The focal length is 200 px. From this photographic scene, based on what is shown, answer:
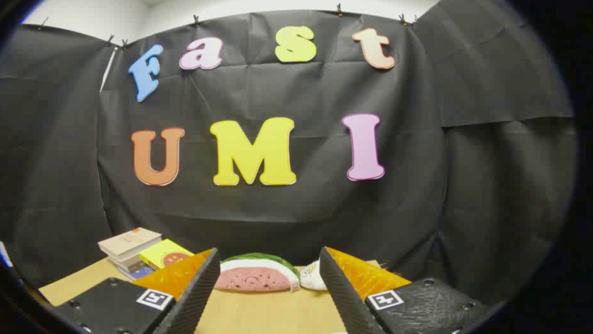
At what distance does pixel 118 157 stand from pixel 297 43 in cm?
116.4

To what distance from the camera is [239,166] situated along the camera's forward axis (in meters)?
0.826

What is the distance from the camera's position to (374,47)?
0.818 meters

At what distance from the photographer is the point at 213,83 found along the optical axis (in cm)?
81.4

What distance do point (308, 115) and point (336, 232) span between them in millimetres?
578

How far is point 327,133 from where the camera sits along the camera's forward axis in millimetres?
831

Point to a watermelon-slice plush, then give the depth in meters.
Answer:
[257,273], 0.523 meters

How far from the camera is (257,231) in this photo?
0.813 m

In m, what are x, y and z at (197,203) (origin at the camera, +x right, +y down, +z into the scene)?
(-0.432, 0.189, 0.815)

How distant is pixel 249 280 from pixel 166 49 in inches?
52.84

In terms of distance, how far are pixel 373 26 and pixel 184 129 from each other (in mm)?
1193

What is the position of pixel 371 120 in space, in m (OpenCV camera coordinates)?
(0.329, -0.227, 0.827)

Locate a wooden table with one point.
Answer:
(271, 317)

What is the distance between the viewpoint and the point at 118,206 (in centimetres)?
79.2

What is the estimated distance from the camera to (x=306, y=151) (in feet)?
2.725

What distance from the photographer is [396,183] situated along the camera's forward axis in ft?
2.741
